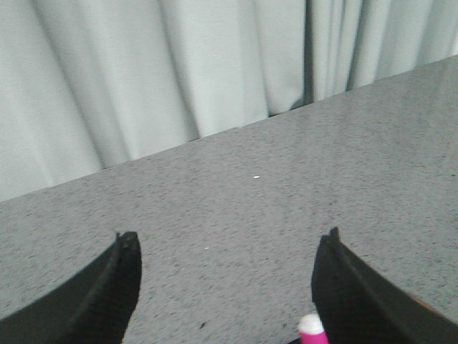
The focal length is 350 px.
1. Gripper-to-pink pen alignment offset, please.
That's 0.047 meters right and 0.089 meters down.
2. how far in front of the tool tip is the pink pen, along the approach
Roughly 0.053 meters.
